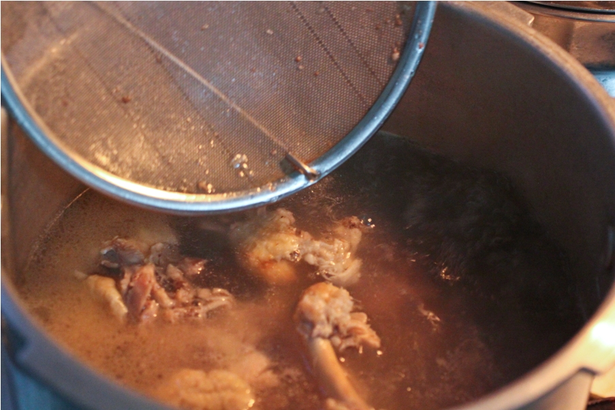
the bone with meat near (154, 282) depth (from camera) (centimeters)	36.1
